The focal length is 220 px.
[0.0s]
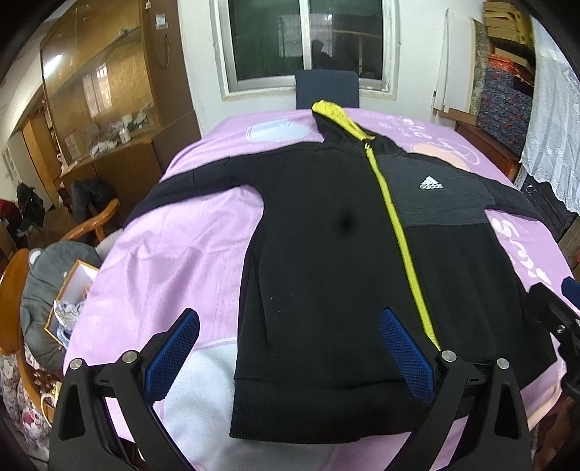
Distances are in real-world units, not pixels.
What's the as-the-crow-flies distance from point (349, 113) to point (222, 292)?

The 3D distance between point (349, 113) and point (222, 292) comes to 678 mm.

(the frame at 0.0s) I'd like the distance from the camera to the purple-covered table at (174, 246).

The estimated depth of the purple-covered table at (174, 246) from the camera is 268 mm.

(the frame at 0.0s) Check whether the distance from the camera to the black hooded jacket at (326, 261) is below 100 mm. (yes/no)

no

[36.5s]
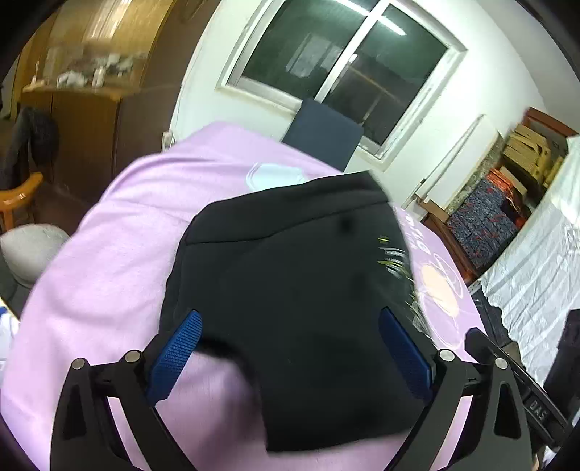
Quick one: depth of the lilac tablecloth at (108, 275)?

From where the picture was taken, the lilac tablecloth at (108, 275) is about 123 mm away.

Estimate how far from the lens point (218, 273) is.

The distance from the camera to point (218, 273) comes out to 164 mm.

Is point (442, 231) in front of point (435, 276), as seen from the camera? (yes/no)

no

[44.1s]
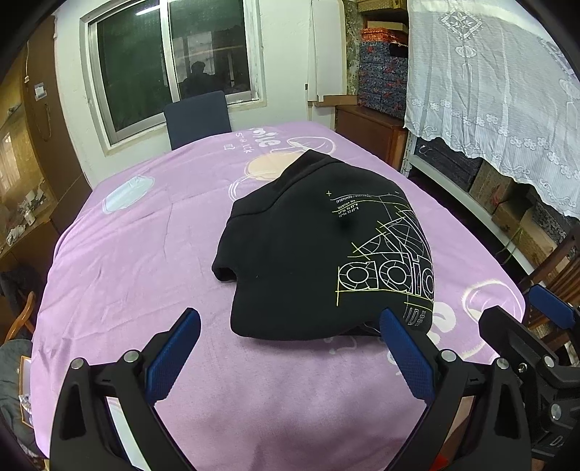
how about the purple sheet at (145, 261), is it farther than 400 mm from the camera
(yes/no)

no

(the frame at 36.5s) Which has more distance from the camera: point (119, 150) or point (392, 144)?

Of point (392, 144) and point (119, 150), the more remote from the camera is point (392, 144).

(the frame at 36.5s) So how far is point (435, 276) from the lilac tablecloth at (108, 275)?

distance from point (435, 276) to the lilac tablecloth at (108, 275) is roughly 559 mm

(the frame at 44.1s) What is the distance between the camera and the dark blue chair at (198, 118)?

Measured from the camera, the dark blue chair at (198, 118) is 1117 mm away.

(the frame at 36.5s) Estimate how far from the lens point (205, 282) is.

Measured from the camera, point (205, 282) is 157 mm away.

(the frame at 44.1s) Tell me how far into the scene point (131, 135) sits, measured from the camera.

Along the camera's viewing axis, point (131, 135) is 1108 mm out.

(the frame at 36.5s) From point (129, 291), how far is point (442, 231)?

The distance from point (129, 291) to point (442, 231) is 1628 mm.

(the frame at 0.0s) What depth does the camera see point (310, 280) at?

The camera sees point (310, 280) at a depth of 215 mm.

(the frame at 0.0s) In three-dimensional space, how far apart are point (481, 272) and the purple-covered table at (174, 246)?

The 3D distance between point (481, 272) and the purple-covered table at (174, 246) comes to 394 mm.

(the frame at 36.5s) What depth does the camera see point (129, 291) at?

The range from the camera to point (129, 291) is 127 mm.

